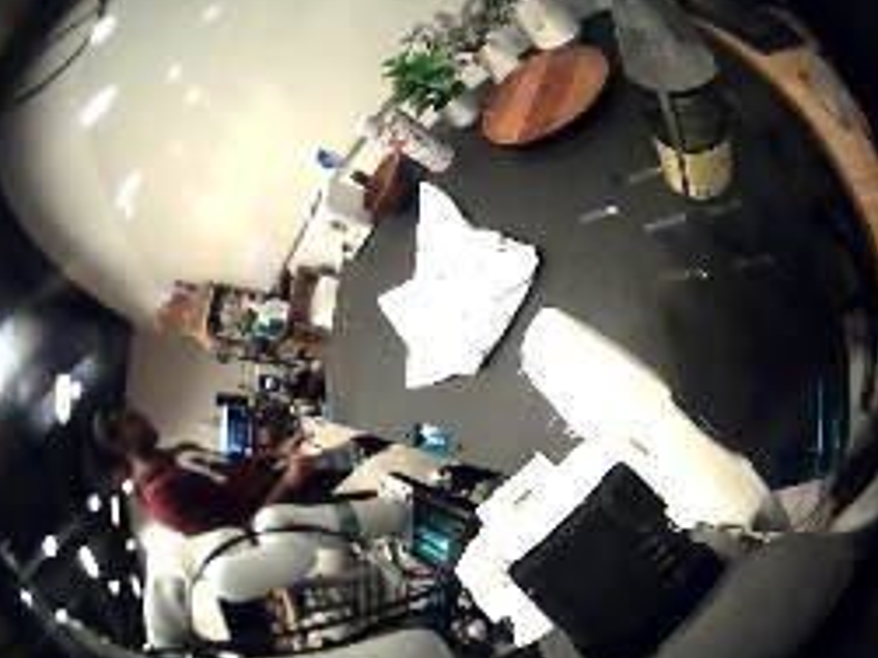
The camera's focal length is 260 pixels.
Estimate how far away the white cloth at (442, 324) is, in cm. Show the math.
True size ≈ 27.3 cm
Endpoints: (419, 387), (478, 230)
Size in pixels = √((478 − 419)² + (387 − 230)²) = 168 px
Distance from the camera = focal length × true size / size in pixels = 260 × 27.3 / 168 = 42.2 cm
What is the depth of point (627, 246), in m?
0.251
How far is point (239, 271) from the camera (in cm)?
165.8
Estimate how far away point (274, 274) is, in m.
1.729
